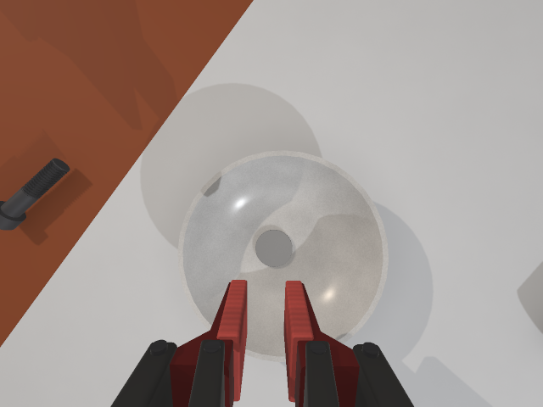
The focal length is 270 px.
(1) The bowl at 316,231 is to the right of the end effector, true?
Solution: Yes
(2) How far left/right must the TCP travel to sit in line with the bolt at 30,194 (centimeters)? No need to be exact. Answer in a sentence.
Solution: Compared with the fingertips, the bolt at 30,194 sits off to the side by 16 cm left.
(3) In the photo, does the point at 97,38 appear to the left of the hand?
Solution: Yes
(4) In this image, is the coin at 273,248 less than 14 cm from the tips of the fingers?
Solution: Yes
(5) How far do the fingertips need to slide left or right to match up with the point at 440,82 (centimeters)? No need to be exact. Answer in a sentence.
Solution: Compared with the fingertips, the point at 440,82 sits off to the side by 12 cm right.
